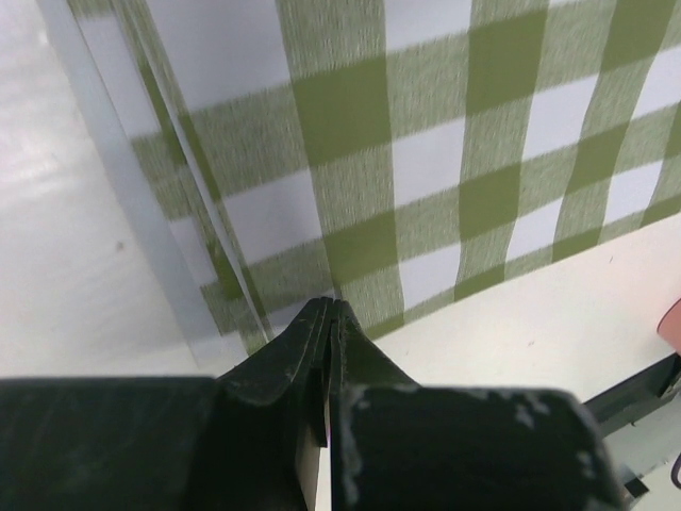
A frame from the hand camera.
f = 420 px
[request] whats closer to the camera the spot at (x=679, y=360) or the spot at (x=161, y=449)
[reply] the spot at (x=161, y=449)
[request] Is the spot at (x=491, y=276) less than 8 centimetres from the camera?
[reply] no
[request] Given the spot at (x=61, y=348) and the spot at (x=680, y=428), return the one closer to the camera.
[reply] the spot at (x=61, y=348)
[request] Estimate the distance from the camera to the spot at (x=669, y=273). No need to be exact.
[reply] 25 centimetres
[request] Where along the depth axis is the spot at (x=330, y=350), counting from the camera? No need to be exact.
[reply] 10 centimetres
